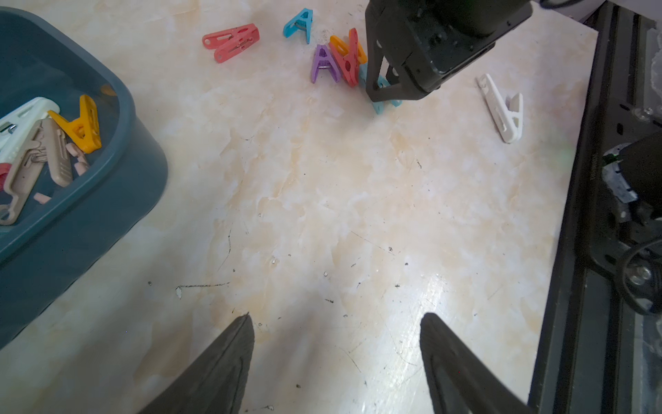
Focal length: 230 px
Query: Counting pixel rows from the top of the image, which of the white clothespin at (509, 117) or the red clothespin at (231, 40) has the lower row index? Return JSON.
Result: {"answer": "the red clothespin"}
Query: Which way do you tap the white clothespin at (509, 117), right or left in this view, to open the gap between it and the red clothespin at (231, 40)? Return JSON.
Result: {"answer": "right"}
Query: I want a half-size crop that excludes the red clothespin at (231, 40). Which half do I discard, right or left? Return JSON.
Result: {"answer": "left"}
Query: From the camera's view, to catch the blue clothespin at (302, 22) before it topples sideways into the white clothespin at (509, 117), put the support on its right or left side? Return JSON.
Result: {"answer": "right"}
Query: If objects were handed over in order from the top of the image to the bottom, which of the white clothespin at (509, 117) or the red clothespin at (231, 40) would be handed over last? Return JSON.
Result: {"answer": "the white clothespin"}
